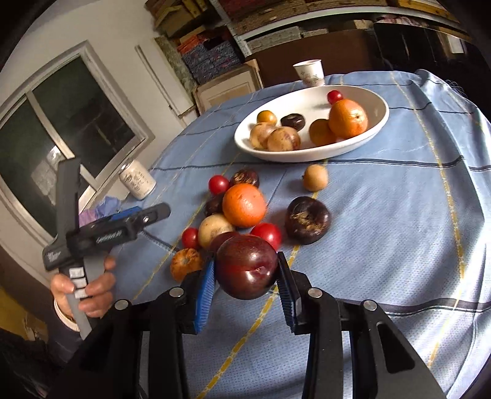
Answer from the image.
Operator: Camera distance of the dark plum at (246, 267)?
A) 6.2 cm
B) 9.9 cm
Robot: B
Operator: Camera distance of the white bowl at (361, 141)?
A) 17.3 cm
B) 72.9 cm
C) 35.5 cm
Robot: A
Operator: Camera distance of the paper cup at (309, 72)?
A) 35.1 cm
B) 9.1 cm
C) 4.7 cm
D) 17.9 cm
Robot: A
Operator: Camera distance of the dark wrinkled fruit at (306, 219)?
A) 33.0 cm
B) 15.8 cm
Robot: B
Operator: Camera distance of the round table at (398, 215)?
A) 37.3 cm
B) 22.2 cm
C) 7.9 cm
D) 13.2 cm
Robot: D
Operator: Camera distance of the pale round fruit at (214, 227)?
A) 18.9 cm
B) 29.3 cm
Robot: A
